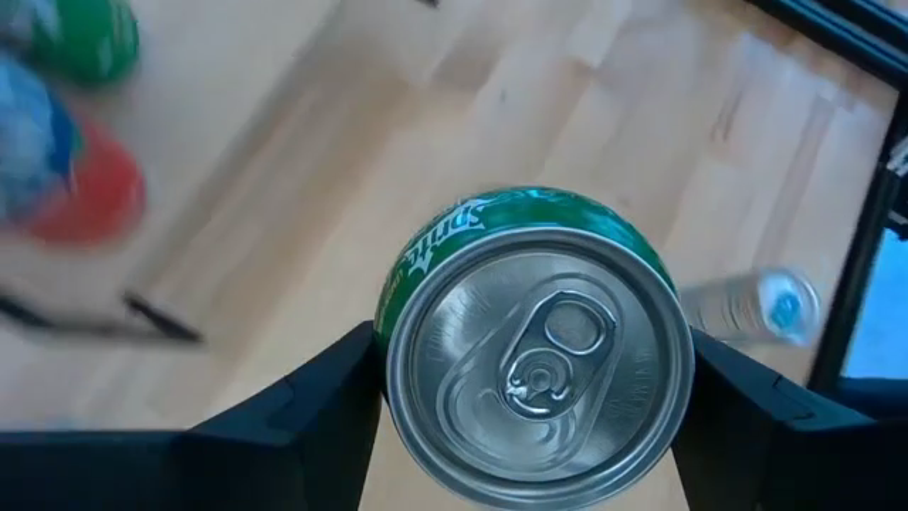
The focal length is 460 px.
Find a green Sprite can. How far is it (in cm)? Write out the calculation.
Location: (534, 332)
Edges: (386, 377), (683, 322)
Size in the image = sqrt((683 - 386)**2 + (377 - 322)**2) = 302 px
True size ~ 5.4 cm
Depth = focal length * true size / size in the image = 460 * 5.4 / 302 = 8.2 cm
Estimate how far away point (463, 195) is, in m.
0.440
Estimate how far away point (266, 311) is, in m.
0.393
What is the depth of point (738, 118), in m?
0.502
